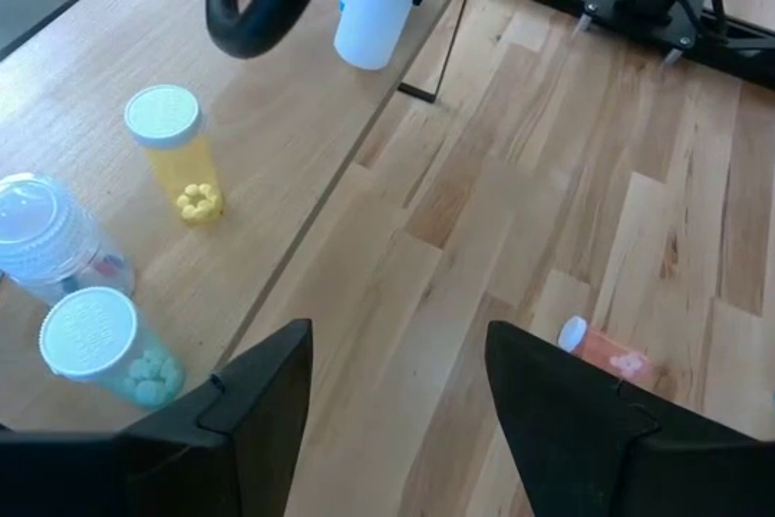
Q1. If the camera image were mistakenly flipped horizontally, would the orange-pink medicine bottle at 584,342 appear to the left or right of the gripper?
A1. left

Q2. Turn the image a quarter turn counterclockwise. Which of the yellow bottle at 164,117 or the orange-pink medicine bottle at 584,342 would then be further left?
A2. the yellow bottle

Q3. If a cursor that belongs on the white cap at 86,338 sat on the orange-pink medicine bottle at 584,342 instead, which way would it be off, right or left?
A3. right

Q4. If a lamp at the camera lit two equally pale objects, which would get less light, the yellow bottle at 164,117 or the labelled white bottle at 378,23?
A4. the labelled white bottle

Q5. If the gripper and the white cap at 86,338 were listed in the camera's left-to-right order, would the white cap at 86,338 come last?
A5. no

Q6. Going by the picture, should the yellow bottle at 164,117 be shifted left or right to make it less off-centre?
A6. right

